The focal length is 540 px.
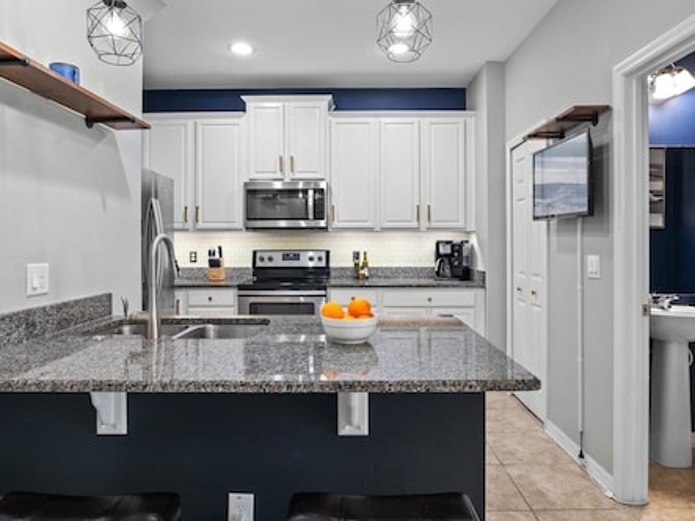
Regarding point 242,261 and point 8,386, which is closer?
point 8,386

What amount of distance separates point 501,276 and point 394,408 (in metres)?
3.05

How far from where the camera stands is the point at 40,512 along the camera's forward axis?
4.28 ft

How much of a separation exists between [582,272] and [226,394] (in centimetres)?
215

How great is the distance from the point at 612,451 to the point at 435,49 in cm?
299

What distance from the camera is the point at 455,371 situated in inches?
53.7

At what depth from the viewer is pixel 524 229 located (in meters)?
4.01

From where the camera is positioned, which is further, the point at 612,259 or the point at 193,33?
the point at 193,33

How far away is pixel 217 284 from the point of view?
449 cm

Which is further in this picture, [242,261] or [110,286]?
[242,261]

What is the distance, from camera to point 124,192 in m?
2.68

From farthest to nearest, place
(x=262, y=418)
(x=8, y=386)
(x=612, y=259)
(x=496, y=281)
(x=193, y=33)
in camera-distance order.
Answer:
(x=496, y=281)
(x=193, y=33)
(x=612, y=259)
(x=262, y=418)
(x=8, y=386)

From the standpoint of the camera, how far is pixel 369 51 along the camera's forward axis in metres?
4.11

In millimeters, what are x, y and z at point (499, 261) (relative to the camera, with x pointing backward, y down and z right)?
(-4502, 4, 1266)

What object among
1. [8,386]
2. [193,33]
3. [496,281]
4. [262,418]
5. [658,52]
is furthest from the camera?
[496,281]

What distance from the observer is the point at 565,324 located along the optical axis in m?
3.28

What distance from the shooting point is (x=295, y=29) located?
3.69m

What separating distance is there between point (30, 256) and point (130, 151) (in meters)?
1.01

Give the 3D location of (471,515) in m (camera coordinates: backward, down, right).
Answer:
(-1.31, 0.60, 0.29)

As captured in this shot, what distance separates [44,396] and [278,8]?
2663mm

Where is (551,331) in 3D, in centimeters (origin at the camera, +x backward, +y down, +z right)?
(-351, 46, 132)

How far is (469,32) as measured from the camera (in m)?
3.76

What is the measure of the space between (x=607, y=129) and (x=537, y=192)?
79 cm
